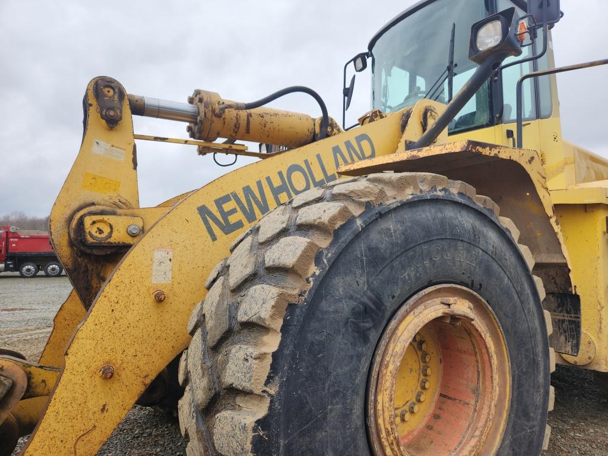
### Which one's nearer, the hydraulic hose at (285,92) or the windshield wiper at (446,71)?
[A] the hydraulic hose
[B] the windshield wiper
[A] the hydraulic hose

### Estimate how far from the lens the chrome cylinder rod at (162,108) is.
[A] 11.93 m
[B] 4.97 m
[C] 7.70 m
[D] 3.21 m
[D] 3.21 m

